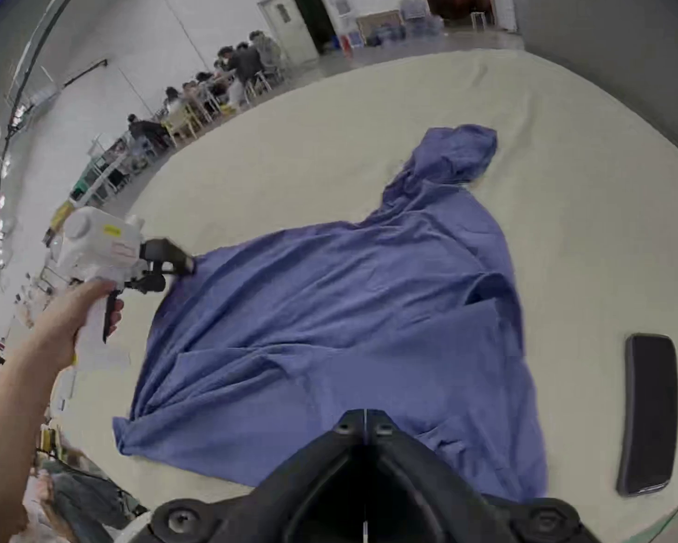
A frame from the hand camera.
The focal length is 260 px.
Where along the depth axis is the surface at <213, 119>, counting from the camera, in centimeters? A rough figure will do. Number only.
457

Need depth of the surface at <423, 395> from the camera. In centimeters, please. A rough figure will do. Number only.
19

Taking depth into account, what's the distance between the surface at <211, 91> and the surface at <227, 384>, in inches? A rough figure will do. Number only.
228

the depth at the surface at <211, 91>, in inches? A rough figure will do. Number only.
159

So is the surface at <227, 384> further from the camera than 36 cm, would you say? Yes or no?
no

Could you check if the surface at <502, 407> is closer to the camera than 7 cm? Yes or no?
no

